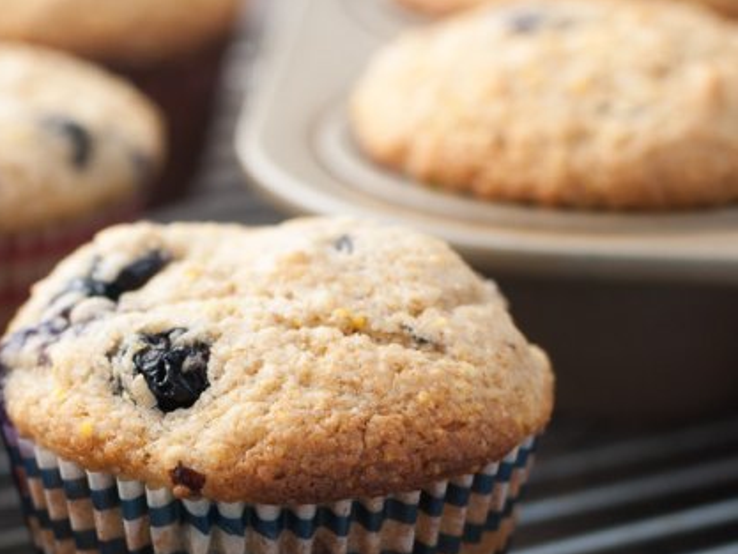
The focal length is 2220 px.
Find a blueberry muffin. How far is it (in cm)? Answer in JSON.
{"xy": [268, 453], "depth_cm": 27.6}
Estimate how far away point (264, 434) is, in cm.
27.7
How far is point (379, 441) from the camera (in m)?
0.278
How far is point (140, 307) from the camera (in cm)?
30.0
